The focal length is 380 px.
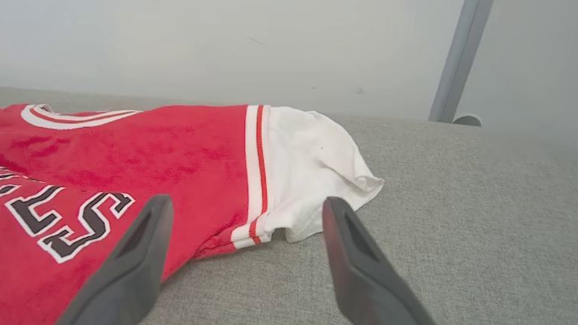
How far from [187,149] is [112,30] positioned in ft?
1.038

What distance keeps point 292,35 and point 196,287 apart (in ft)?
1.179

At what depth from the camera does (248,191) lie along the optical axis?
9.32 inches

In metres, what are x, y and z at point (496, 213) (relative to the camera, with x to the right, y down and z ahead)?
(0.141, 0.035, 0.280)

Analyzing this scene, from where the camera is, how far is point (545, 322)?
21.2cm

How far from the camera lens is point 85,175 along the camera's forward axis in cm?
23.8

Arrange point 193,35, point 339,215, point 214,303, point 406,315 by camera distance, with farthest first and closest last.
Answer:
1. point 193,35
2. point 214,303
3. point 339,215
4. point 406,315

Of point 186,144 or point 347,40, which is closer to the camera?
point 186,144

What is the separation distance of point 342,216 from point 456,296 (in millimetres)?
156

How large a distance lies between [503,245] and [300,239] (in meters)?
0.128

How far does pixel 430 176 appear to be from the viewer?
12.12 inches

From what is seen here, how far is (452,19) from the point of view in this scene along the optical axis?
0.466m

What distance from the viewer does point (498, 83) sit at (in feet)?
1.815

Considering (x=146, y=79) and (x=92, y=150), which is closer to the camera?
(x=92, y=150)

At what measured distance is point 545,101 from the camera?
21.88 inches

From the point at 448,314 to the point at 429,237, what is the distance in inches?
2.16

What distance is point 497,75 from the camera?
547mm

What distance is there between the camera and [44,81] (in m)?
0.511

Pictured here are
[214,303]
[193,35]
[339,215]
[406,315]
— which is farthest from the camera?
[193,35]

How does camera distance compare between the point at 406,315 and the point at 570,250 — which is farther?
the point at 570,250

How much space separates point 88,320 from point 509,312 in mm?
218

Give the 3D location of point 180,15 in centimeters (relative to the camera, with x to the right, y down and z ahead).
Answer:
(-13.6, -18.6, 45.8)

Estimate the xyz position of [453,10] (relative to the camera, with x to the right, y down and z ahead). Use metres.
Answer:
(0.191, -0.179, 0.459)
